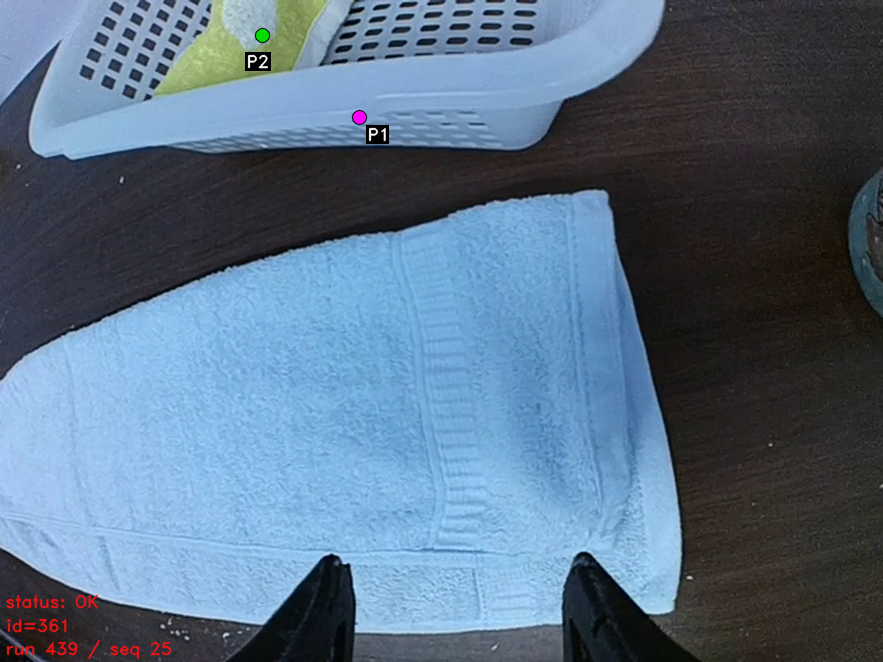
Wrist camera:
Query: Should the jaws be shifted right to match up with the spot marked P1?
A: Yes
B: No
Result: B
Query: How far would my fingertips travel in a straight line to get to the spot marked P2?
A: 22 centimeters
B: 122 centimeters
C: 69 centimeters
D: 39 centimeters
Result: A
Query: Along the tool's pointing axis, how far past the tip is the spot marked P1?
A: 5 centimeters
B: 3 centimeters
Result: A
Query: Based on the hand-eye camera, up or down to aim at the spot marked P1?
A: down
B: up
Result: B
